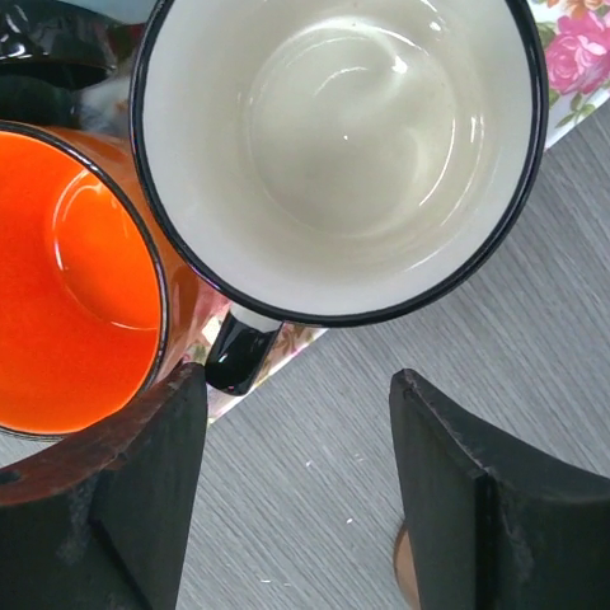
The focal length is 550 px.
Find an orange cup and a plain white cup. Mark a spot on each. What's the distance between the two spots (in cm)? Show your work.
Orange cup: pixel (47, 304), depth ≈ 21.2 cm
Plain white cup: pixel (339, 117), depth ≈ 13.0 cm
Difference in the image plane ≈ 11.7 cm
Depth difference = 21.2 − 13.0 = 8.2 cm
Distance = √(difference in the image plane² + depth difference²) = √(11.7² + 8.2²) = 14.3 cm
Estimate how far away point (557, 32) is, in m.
0.189
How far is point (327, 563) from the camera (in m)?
0.265
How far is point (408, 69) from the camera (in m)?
0.124
